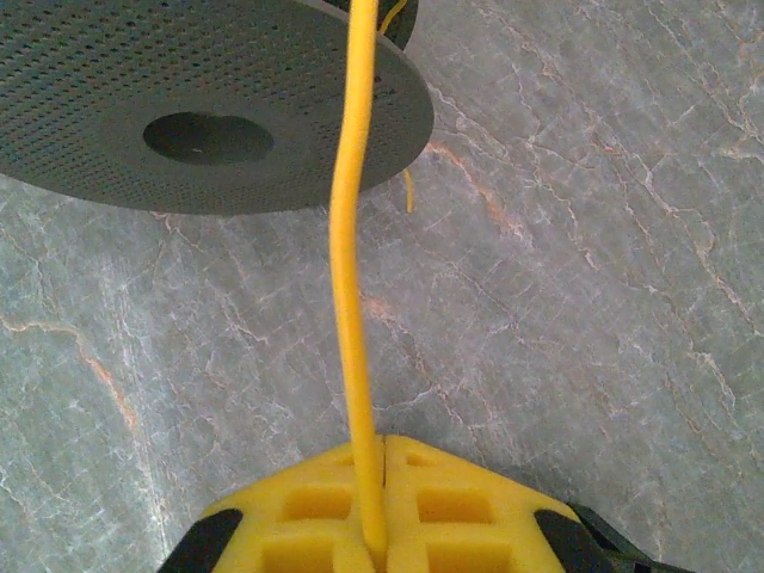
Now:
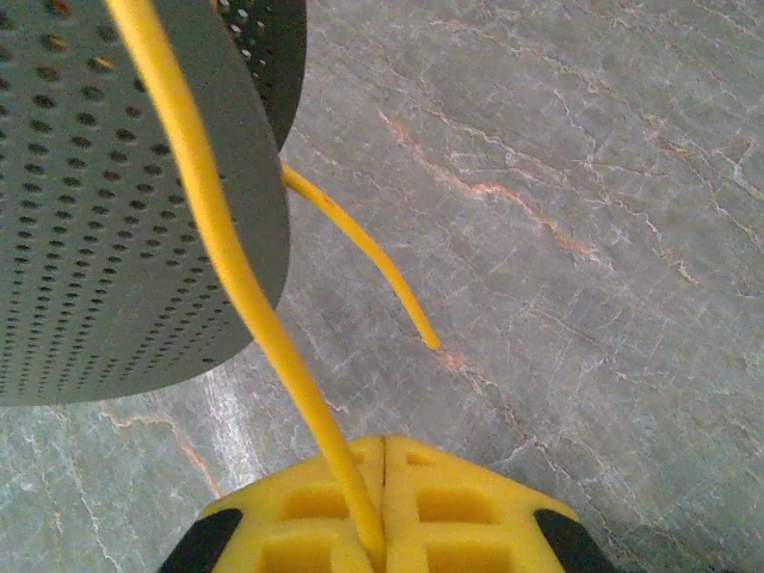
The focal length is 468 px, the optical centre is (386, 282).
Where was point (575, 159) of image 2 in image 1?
[519, 137]
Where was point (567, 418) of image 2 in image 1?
[469, 371]
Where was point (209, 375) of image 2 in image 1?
[123, 289]
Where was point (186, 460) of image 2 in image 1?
[91, 372]
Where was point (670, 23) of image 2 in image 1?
[625, 24]
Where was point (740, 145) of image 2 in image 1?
[656, 154]
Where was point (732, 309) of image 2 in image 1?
[619, 297]
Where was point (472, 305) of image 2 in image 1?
[402, 258]
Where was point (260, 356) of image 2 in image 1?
[183, 277]
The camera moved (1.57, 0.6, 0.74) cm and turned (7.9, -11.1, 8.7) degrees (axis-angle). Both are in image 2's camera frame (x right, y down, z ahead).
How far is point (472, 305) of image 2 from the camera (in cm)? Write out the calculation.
In image 1: (402, 258)
Lens distortion: small
Without the rotation = (402, 258) rotated by (-7.9, 11.1, -8.7) degrees = (495, 314)
Parallax in x = 495 - 472 = 23 px
Pixels from centre = 495 - 386 = 109 px
Depth = (focal length × move right - pixels from centre × move ahead) / parallax = (468 × 1.57 - 109 × 0.74) / 23 = (734.76 - 80.66) / 23 = 654.1 / 23 = 28.4 cm
